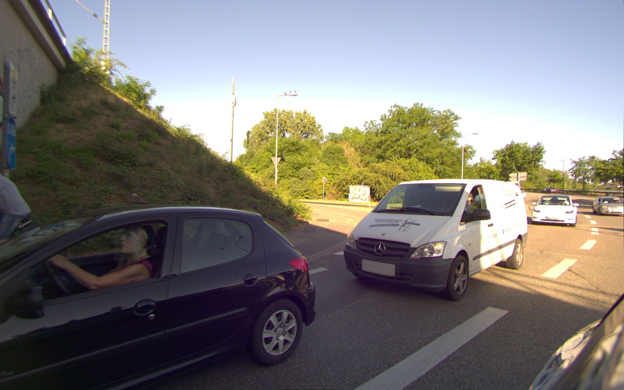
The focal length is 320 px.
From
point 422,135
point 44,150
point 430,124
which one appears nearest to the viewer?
point 44,150

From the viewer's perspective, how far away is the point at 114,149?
9.66 meters

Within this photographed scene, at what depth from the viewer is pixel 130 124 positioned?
1248 centimetres

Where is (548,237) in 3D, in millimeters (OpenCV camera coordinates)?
(8919, 1654, 11968)

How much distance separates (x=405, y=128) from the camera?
4933 centimetres

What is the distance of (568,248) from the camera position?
31.9ft

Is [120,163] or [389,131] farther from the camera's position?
[389,131]

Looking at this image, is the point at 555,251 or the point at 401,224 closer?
the point at 401,224

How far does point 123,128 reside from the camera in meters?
12.0

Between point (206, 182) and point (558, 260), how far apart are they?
1053 centimetres

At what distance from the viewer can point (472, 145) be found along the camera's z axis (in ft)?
160

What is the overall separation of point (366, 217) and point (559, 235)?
11.2 meters

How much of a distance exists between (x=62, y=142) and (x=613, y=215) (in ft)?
106

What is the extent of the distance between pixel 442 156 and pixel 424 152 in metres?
3.06

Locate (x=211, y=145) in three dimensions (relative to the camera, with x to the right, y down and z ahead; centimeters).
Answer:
(-502, -229, 1673)

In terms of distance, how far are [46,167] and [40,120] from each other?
3702 mm

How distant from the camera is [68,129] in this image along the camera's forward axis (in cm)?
1065

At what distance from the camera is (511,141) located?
4183 centimetres

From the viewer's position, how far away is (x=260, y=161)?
55.7 metres

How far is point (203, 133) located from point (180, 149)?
13.1 ft

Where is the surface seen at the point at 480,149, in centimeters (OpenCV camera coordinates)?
(2594, -609, 4859)

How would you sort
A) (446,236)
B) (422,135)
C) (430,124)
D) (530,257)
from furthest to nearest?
(430,124), (422,135), (530,257), (446,236)

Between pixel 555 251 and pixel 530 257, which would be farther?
pixel 555 251
